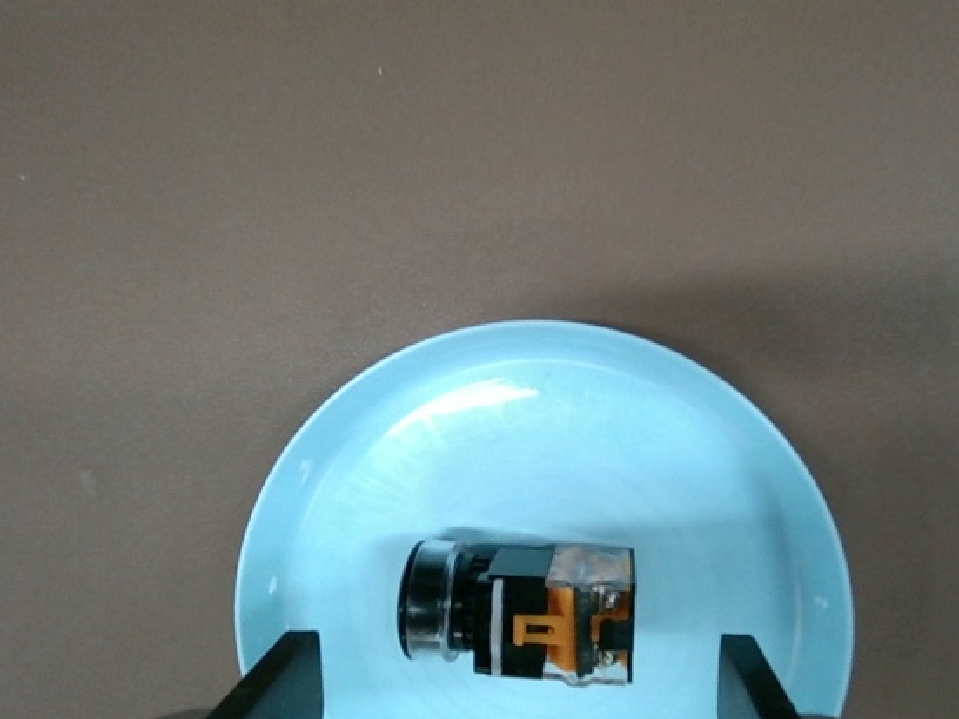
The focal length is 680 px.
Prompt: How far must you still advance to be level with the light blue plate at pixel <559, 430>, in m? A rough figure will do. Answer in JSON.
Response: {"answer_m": 0.04}

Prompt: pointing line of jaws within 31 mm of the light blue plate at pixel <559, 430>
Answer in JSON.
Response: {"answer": false}

